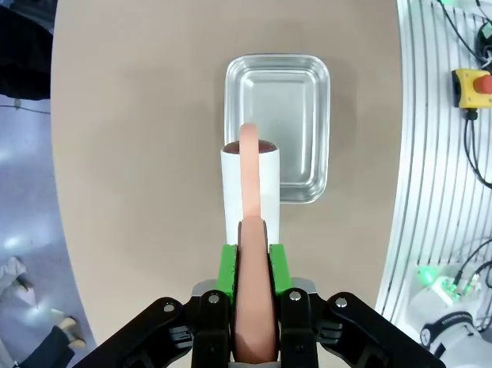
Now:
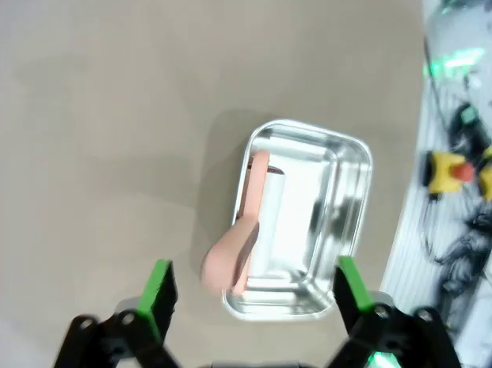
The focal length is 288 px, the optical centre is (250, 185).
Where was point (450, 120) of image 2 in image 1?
[473, 39]
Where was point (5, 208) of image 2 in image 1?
[95, 154]
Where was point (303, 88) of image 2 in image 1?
[278, 32]
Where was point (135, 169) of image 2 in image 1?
[173, 111]
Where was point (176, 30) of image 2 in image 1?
[182, 19]
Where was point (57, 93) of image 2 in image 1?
[118, 76]
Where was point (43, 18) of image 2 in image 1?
[99, 34]
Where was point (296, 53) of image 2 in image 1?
[267, 9]
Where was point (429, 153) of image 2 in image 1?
[454, 73]
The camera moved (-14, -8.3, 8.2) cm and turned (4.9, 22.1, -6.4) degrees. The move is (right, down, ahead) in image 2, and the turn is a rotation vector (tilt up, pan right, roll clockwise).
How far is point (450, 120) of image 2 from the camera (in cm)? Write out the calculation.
Same point in image 1: (473, 39)
Lens distortion: too large to triangulate
Depth ≈ 54.1 cm
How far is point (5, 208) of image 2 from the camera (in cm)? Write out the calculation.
Same point in image 1: (95, 154)
Lens distortion: too large to triangulate
Depth ≈ 23.1 cm
